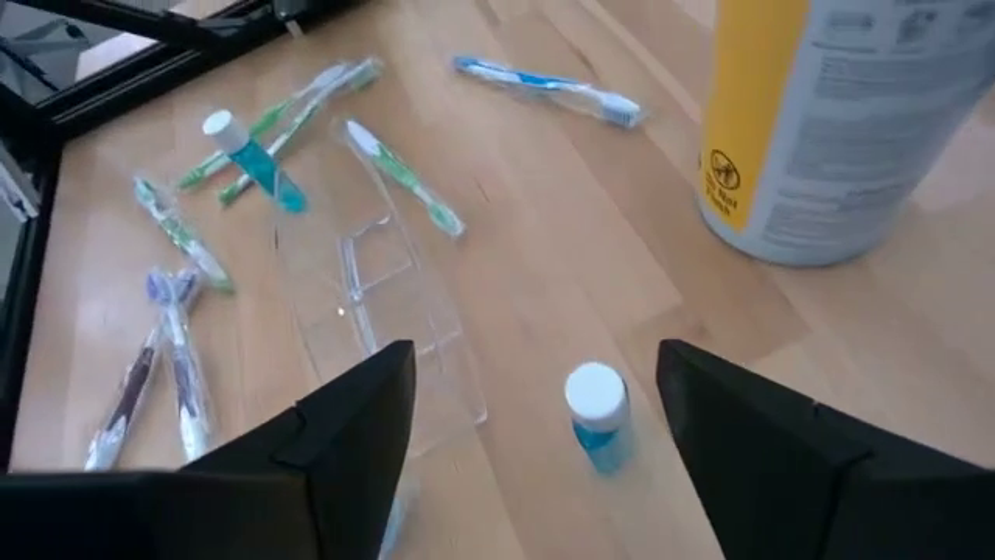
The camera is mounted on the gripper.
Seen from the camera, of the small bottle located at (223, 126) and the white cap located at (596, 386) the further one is the small bottle.
